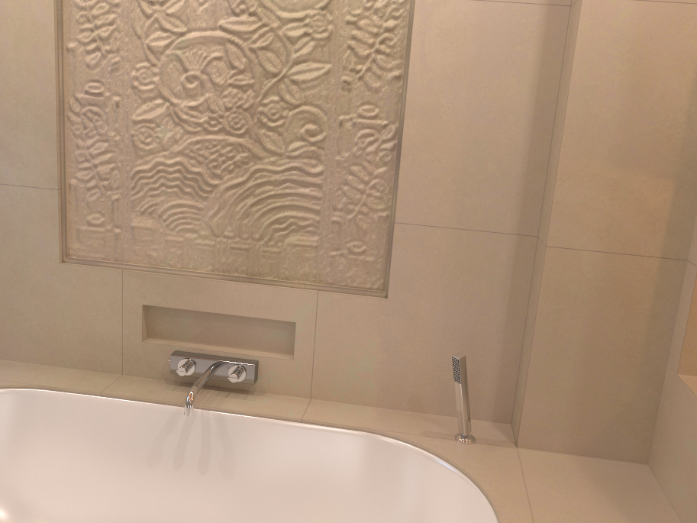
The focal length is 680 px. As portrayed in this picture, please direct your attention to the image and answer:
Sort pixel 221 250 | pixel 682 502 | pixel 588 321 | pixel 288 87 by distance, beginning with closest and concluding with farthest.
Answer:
pixel 682 502, pixel 588 321, pixel 288 87, pixel 221 250

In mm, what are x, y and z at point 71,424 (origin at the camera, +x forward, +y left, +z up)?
(2113, 863, -507)

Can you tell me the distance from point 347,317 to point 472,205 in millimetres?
517

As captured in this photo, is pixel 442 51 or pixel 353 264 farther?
pixel 353 264

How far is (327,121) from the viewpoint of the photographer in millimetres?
2020

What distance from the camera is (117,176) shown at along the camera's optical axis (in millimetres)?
2146

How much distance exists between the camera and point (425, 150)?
197 cm

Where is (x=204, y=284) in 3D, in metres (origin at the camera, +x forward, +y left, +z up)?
(2.15, 0.46, -0.07)

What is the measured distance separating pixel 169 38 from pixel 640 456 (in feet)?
6.04

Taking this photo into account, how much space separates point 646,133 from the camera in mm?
1741

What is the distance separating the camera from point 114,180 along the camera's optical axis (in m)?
2.15

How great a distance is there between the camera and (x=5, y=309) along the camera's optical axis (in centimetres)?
227

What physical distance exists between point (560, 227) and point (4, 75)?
67.9 inches

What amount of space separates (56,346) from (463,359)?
1.35 metres

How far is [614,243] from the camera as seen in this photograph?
71.2 inches

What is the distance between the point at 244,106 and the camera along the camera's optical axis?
205cm

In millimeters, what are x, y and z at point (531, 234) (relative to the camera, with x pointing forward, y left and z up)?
(1984, -538, 78)

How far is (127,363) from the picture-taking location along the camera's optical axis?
2250 millimetres

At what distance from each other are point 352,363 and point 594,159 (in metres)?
0.94

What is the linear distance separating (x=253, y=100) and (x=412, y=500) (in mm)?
1261

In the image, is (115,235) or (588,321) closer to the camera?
(588,321)

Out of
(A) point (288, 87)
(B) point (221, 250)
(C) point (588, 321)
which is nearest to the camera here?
(C) point (588, 321)
